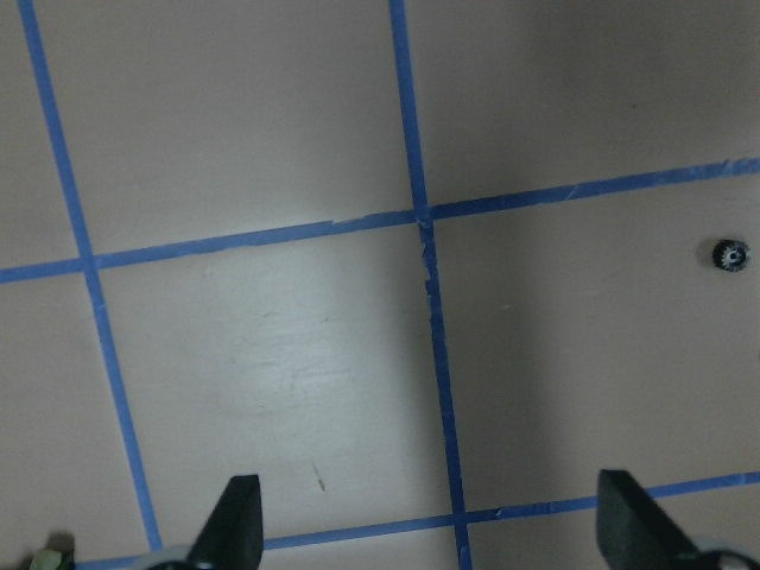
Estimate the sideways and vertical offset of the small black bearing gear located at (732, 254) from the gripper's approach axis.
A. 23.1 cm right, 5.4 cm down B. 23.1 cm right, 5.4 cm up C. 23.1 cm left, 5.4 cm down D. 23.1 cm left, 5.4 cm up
B
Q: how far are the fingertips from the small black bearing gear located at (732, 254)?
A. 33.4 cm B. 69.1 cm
A
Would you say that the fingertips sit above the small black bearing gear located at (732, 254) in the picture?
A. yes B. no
B
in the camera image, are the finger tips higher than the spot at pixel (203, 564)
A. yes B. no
A
